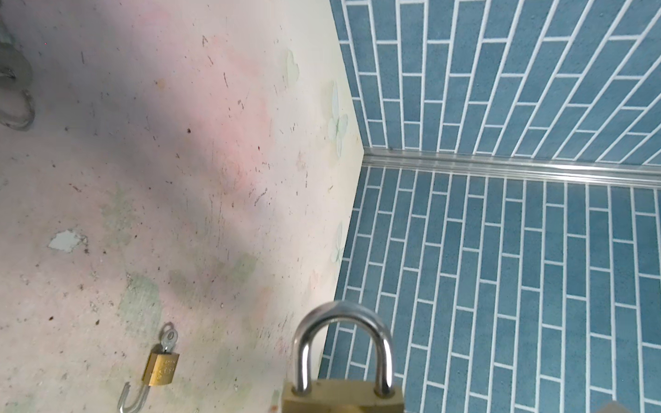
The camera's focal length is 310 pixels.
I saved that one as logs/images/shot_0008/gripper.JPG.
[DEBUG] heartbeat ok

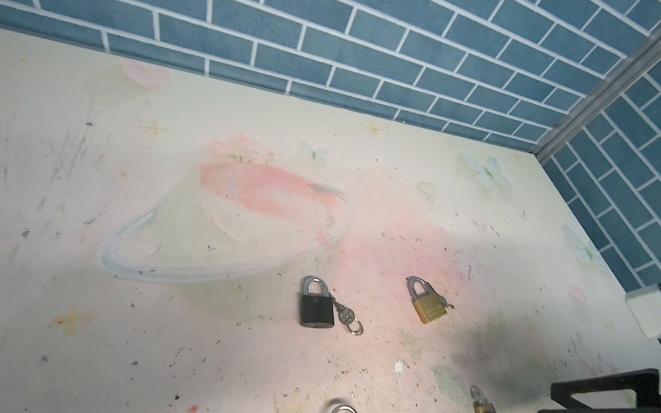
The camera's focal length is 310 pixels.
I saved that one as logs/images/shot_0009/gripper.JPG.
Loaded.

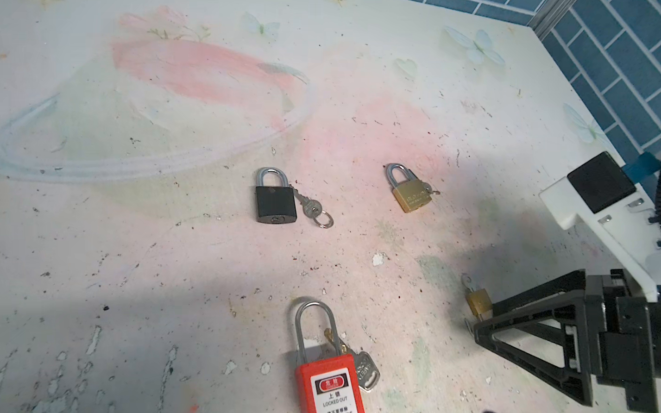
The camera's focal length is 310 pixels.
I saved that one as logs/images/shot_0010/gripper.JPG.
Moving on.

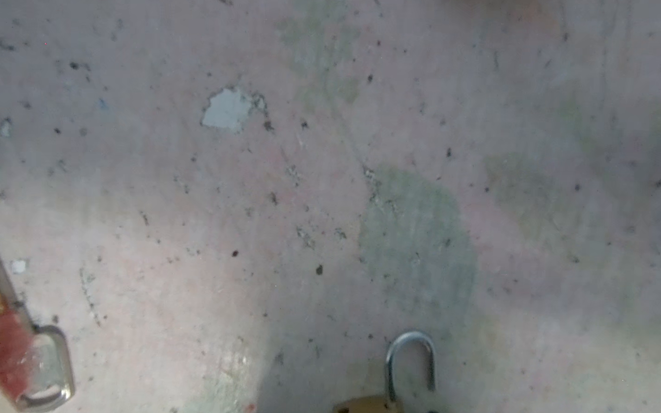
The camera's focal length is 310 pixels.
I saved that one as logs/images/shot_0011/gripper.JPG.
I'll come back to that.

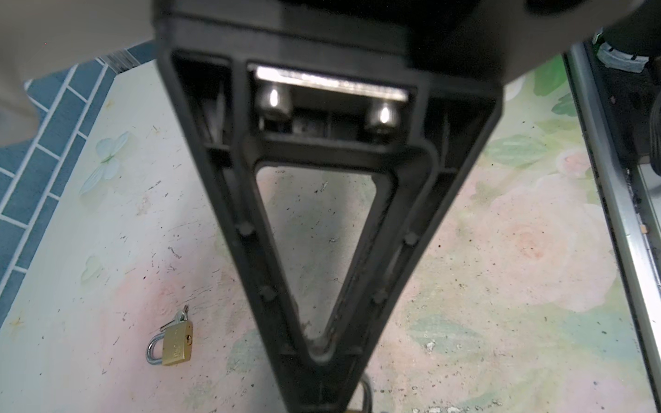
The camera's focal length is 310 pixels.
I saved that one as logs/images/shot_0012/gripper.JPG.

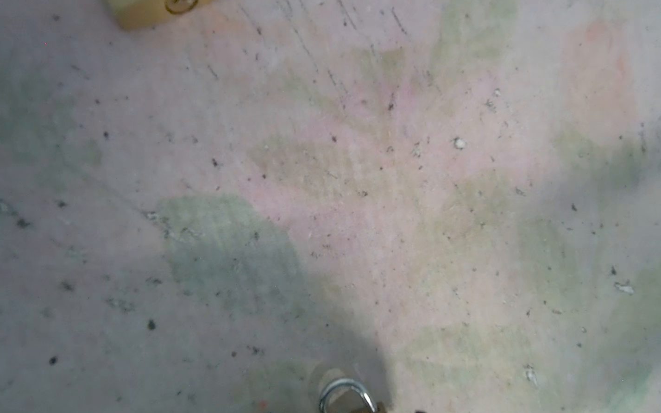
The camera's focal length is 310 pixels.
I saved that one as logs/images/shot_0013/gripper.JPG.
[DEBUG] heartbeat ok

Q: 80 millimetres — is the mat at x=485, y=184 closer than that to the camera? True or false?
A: False
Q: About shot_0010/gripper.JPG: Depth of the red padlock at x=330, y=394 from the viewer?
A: 193 millimetres
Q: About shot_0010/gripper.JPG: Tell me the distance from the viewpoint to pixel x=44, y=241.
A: 210 millimetres
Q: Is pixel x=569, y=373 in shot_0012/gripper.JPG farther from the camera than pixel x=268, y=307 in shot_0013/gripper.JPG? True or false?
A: True
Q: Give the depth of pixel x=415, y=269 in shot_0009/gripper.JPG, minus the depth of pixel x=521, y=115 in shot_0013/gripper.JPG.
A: 270 millimetres
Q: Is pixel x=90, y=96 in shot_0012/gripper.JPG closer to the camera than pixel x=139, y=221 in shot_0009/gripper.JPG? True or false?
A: False
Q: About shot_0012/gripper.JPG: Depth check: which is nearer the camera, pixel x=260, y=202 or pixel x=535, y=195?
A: Pixel x=260, y=202
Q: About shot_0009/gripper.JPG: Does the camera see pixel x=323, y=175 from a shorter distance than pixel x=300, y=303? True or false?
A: False
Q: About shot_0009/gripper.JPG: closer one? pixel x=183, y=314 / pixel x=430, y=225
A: Pixel x=183, y=314
